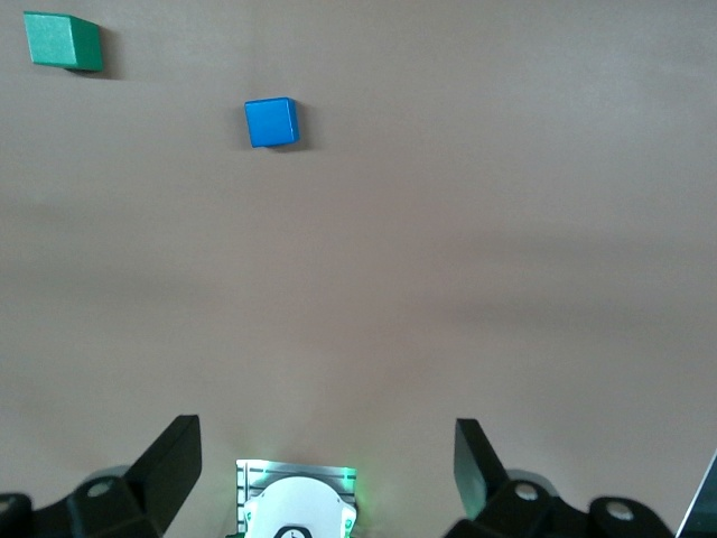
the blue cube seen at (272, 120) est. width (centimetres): 5
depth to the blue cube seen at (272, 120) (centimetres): 48
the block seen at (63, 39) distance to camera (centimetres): 46
